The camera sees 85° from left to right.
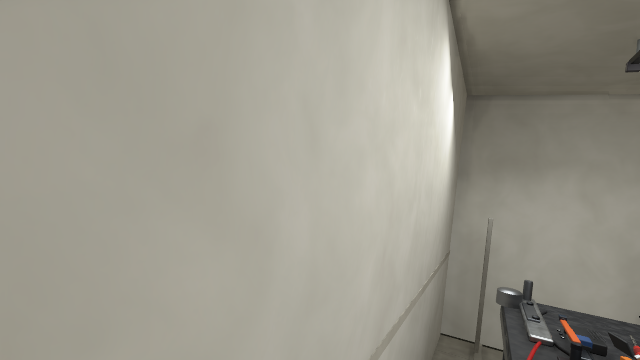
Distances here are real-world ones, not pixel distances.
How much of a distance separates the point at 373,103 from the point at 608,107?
3.398 meters

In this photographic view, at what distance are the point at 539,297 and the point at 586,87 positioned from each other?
6.501ft

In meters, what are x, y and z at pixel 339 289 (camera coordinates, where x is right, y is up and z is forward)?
(0.048, -0.267, 0.853)

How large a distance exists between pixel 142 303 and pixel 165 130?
0.177 m

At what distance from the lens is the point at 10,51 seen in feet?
0.782

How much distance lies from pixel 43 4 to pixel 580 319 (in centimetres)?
258.3

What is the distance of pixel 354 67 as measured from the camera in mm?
798

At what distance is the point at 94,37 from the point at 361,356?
42.71 inches

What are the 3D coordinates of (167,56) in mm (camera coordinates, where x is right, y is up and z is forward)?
(-153, 124, 350)

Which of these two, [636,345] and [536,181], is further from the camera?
[536,181]

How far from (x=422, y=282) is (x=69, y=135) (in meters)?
2.119

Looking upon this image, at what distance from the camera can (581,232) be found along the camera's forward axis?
10.634ft

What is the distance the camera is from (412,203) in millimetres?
1583

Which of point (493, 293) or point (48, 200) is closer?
point (48, 200)

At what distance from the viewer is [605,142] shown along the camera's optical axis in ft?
10.491

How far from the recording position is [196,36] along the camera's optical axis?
14.98 inches

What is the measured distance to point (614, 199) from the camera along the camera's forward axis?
3.149m

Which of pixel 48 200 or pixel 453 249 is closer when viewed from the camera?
pixel 48 200

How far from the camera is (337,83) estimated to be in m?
0.723

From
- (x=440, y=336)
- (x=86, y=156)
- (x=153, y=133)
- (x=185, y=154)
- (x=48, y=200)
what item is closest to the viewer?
(x=48, y=200)

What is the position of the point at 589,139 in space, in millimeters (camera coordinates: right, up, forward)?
(2509, 377, 3250)

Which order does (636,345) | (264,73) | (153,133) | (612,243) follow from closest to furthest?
(153,133) → (264,73) → (636,345) → (612,243)

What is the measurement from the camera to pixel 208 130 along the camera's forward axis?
0.410 metres
